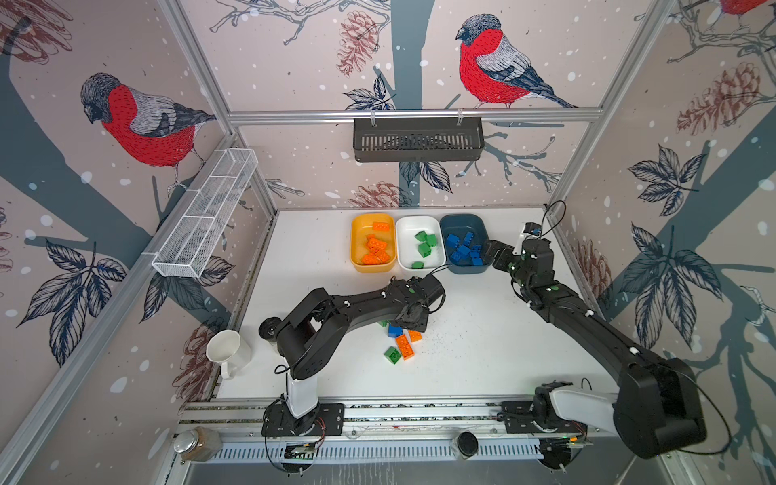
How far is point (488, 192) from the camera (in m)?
1.231
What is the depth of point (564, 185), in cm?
116.5
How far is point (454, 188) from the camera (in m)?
1.212
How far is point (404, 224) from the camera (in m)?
1.107
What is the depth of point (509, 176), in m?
1.165
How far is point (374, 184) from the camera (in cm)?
119.6
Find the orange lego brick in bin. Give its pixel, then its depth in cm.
(377, 226), 115.9 cm
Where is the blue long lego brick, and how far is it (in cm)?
(469, 237), 109.9 cm
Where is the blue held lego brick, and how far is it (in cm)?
(463, 256), 105.4 cm
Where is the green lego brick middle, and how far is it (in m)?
(432, 239), 1.087 m
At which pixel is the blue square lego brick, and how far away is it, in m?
(452, 241), 1.088 m
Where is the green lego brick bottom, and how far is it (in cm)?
(391, 351), 83.9 cm
